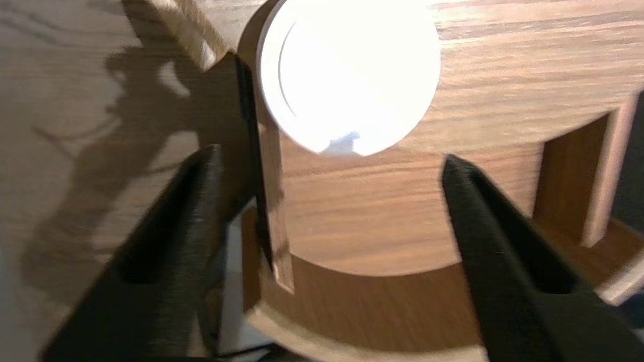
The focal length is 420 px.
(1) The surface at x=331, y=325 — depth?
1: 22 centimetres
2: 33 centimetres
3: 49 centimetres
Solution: 2
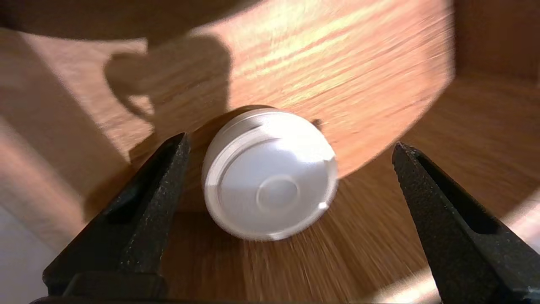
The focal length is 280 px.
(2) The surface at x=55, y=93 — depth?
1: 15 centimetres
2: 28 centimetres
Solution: 1
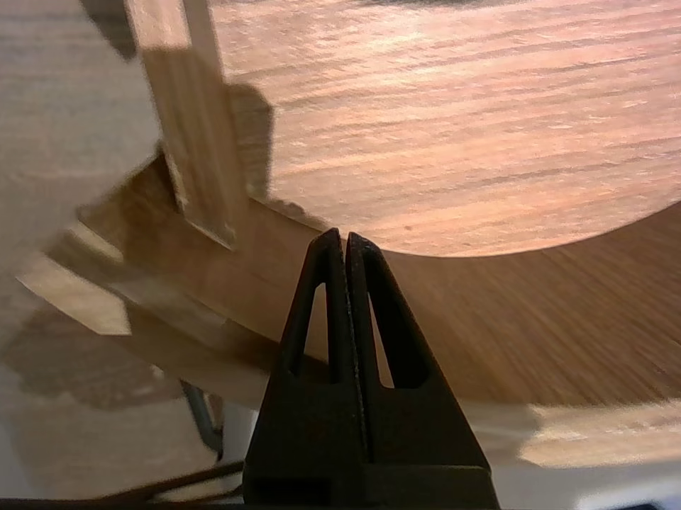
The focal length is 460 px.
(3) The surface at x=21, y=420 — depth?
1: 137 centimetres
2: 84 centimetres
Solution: 2
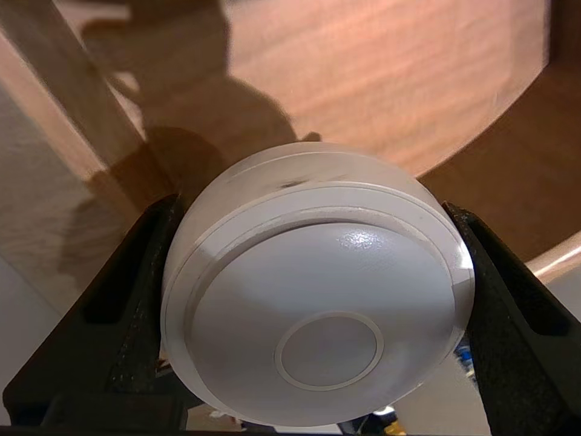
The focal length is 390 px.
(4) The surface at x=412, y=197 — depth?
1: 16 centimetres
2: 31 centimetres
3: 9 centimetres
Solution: 3
